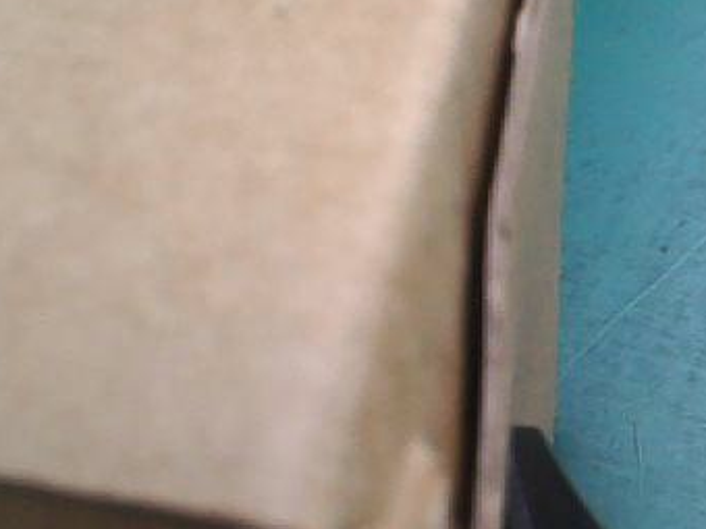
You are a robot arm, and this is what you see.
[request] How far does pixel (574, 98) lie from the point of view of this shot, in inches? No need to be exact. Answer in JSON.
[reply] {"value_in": 12}
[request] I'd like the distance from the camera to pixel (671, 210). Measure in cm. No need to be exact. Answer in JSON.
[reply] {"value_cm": 29}
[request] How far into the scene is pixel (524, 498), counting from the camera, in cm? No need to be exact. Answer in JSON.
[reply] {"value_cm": 10}
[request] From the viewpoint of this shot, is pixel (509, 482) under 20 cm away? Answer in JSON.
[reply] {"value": true}
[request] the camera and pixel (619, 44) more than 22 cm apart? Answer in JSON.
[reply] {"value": true}
